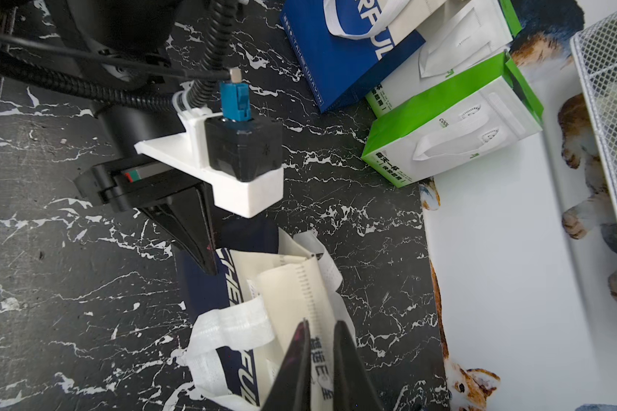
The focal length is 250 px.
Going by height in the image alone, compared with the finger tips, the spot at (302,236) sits higher.
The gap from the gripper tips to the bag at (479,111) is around 0.37 m.
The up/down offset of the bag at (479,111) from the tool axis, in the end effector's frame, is 0.03 m up.
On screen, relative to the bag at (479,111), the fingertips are lower.
